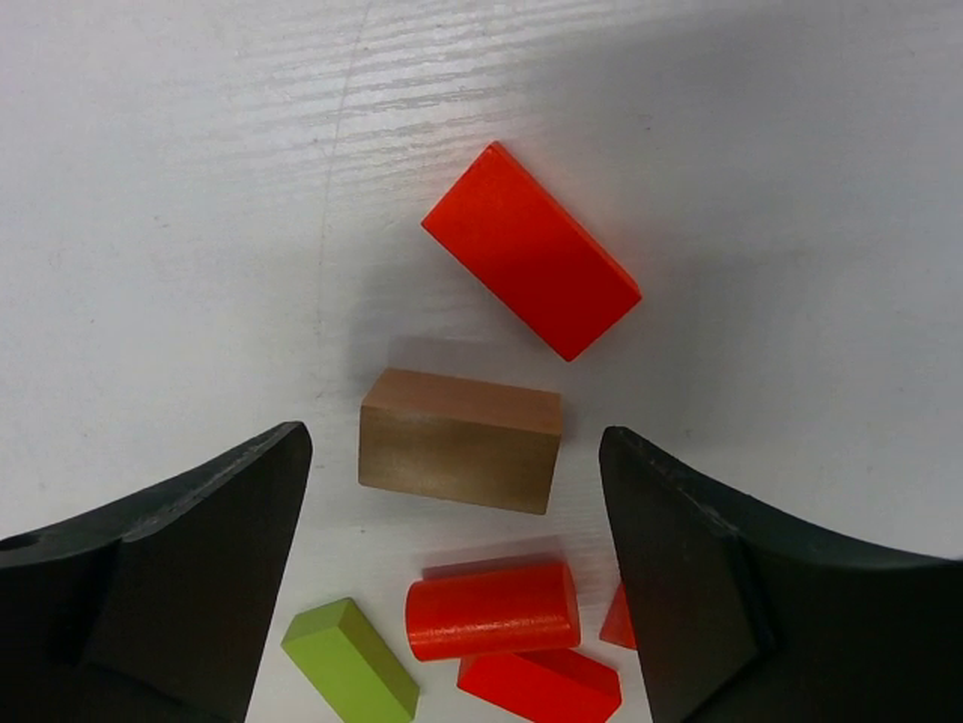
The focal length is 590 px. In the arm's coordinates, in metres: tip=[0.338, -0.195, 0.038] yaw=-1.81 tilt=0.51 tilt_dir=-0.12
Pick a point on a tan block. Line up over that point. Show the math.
Tan block: at (446, 437)
Spot straight below the gripper: (453, 437)
Gap right in the picture ≈ -0.002 m
Gap up in the picture ≈ 0.003 m
Picture right, in the arm's axes = (cos(yaw), sin(yaw)) = (cos(-1.81), sin(-1.81)) = (-0.237, -0.972)
Picture up, in the arm's axes = (-sin(yaw), cos(yaw)) = (0.972, -0.237)
Move = gap right * picture right + gap up * picture up = -0.002 * (-0.237, -0.972) + 0.003 * (0.972, -0.237) = (0.003, 0.001) m
Goal = tip + move = (0.338, -0.195) + (0.003, 0.001) = (0.341, -0.194) m
Distance to move = sqrt(0.003^2 + 0.001^2) = 0.003 m
Lined up already (within 0.02 m)? 0.003 < 0.02, so yes
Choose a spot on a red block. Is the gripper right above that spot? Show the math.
Red block: at (503, 226)
Spot straight below the gripper: (453, 437)
Gap right in the picture ≈ 0.011 m
Gap up in the picture ≈ 0.052 m
Picture right, in the arm's axes = (cos(yaw), sin(yaw)) = (cos(-1.81), sin(-1.81)) = (-0.237, -0.972)
Picture up, in the arm's axes = (-sin(yaw), cos(yaw)) = (0.972, -0.237)
Move = gap right * picture right + gap up * picture up = 0.011 * (-0.237, -0.972) + 0.052 * (0.972, -0.237) = (0.048, -0.023) m
Goal = tip + move = (0.338, -0.195) + (0.048, -0.023) = (0.386, -0.218) m
Distance to move = sqrt(0.048^2 + (-0.023)^2) = 0.053 m
Lined up (within 0.02 m)? 0.053 >= 0.02, so no
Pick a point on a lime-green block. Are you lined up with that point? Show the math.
Lime-green block: at (328, 640)
Spot straight below the gripper: (453, 437)
Gap right in the picture ≈ -0.045 m
Gap up in the picture ≈ -0.085 m
Picture right, in the arm's axes = (cos(yaw), sin(yaw)) = (cos(-1.81), sin(-1.81)) = (-0.237, -0.972)
Picture up, in the arm's axes = (-sin(yaw), cos(yaw)) = (0.972, -0.237)
Move = gap right * picture right + gap up * picture up = -0.045 * (-0.237, -0.972) + (-0.085) * (0.972, -0.237) = (-0.072, 0.064) m
Goal = tip + move = (0.338, -0.195) + (-0.072, 0.064) = (0.266, -0.131) m
Distance to move = sqrt((-0.072)^2 + 0.064^2) = 0.096 m
Lined up (within 0.02 m)? 0.096 >= 0.02, so no
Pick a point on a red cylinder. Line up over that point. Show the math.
Red cylinder: at (516, 609)
Spot straight below the gripper: (453, 437)
Gap right in the picture ≈ 0.017 m
Gap up in the picture ≈ -0.058 m
Picture right, in the arm's axes = (cos(yaw), sin(yaw)) = (cos(-1.81), sin(-1.81)) = (-0.237, -0.972)
Picture up, in the arm's axes = (-sin(yaw), cos(yaw)) = (0.972, -0.237)
Move = gap right * picture right + gap up * picture up = 0.017 * (-0.237, -0.972) + (-0.058) * (0.972, -0.237) = (-0.060, -0.003) m
Goal = tip + move = (0.338, -0.195) + (-0.060, -0.003) = (0.278, -0.198) m
Distance to move = sqrt((-0.060)^2 + (-0.003)^2) = 0.060 m
Lined up already (within 0.02 m)? 0.060 >= 0.02, so no
